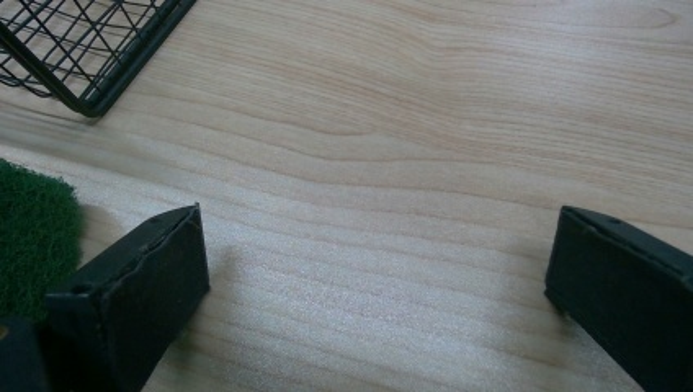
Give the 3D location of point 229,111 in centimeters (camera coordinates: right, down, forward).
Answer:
(-4.1, -2.9, 12.4)

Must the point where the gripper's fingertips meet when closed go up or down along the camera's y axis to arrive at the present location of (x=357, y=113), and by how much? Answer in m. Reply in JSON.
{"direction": "up", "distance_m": 0.035}

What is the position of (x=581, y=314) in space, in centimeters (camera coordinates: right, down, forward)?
(5.0, 2.5, 7.4)

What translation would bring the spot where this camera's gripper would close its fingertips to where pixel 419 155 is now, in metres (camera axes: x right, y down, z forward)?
(0.015, -0.019, 0.003)

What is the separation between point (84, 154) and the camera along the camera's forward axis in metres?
0.12

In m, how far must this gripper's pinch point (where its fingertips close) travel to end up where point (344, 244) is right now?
0.02

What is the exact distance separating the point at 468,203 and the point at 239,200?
69 mm

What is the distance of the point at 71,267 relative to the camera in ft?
0.32

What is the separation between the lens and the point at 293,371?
8.7 cm

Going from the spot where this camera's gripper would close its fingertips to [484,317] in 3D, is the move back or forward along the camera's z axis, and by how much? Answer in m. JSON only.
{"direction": "back", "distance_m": 0.020}

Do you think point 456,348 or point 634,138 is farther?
point 634,138

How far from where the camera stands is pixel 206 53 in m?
0.14

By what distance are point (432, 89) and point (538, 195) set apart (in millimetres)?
51

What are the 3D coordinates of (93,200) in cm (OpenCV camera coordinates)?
(-7.7, 0.1, 10.8)

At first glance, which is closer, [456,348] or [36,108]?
[456,348]

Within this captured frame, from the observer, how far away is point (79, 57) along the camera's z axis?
13.3 centimetres

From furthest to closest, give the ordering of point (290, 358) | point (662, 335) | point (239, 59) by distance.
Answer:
point (239, 59), point (290, 358), point (662, 335)

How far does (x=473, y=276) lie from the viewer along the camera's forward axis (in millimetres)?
97

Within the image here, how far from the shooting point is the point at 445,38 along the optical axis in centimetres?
14.1

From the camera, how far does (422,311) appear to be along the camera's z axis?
0.306 feet

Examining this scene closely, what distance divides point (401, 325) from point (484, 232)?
0.120 feet

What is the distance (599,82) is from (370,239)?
105 millimetres

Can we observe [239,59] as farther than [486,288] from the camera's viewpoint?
Yes

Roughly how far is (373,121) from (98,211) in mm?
91

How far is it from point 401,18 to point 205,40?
0.08 meters

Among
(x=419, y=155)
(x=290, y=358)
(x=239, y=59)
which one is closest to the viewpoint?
(x=290, y=358)

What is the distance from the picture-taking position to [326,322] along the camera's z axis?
0.302 ft
